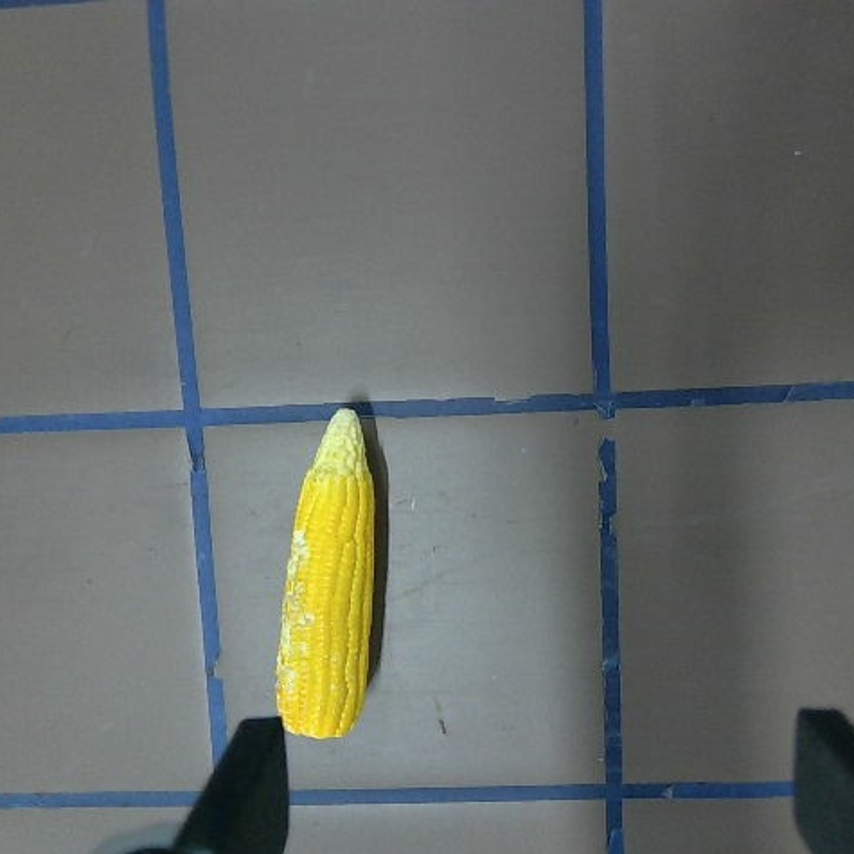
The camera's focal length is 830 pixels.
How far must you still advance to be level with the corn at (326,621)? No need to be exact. The corn at (326,621) is 28 centimetres ahead.
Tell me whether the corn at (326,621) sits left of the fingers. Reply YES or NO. YES
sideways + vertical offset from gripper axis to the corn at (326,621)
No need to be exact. Shift 9 centimetres left and 8 centimetres down.
